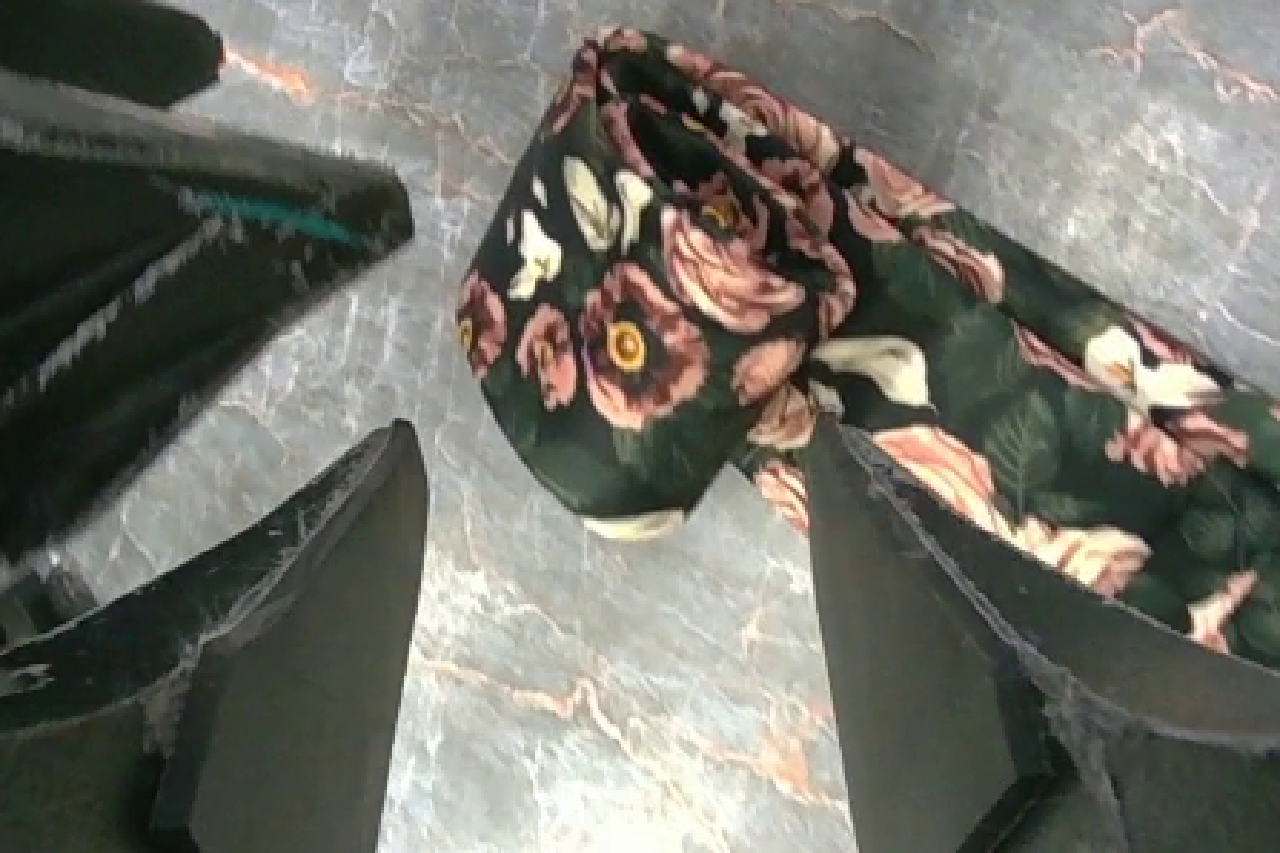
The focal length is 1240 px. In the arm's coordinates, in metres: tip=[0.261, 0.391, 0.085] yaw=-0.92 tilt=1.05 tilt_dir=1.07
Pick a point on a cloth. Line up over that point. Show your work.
Cloth: at (728, 287)
Going straight down, the gripper lands at: (757, 435)
Offset right in the image ≈ 0.001 m
Offset up in the image ≈ 0.021 m
Image right, in the arm's axes = (cos(yaw), sin(yaw)) = (cos(-0.92), sin(-0.92)) = (0.606, -0.796)
Image up, in the arm's axes = (-sin(yaw), cos(yaw)) = (0.796, 0.606)
Move = offset right · image right + offset up · image up = 0.001 · (0.606, -0.796) + 0.021 · (0.796, 0.606) = (0.017, 0.012) m
Target = tip + move = (0.261, 0.391) + (0.017, 0.012) = (0.278, 0.403) m
Distance to move = √(0.017² + 0.012²) = 0.021 m
Lined up before moving (within 0.02 m)? 0.021 ≥ 0.02, so no
